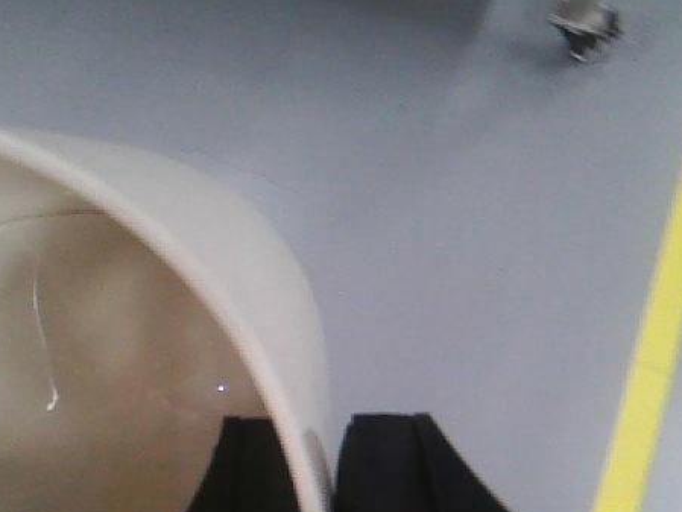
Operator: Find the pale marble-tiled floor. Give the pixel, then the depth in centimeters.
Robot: I can't see the pale marble-tiled floor here.
Operator: Locate the grey floor and estimate the distance from the camera (centimeters).
Robot: (448,184), 129.9 cm
